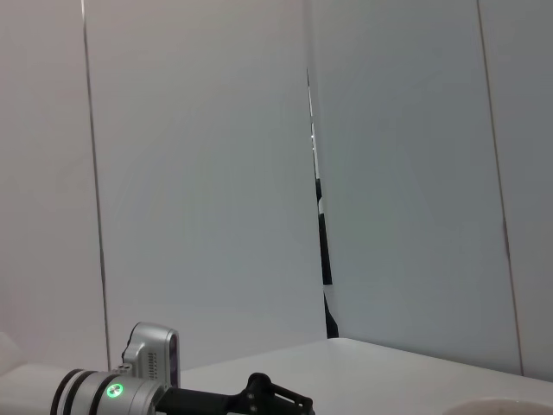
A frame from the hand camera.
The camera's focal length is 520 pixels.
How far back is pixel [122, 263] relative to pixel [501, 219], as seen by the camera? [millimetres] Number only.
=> 122
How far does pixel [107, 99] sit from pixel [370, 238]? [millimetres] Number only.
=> 513
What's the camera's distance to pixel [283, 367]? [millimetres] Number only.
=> 859
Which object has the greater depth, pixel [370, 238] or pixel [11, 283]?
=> pixel [370, 238]
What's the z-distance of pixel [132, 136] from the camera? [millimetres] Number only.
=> 872
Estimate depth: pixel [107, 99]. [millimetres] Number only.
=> 855
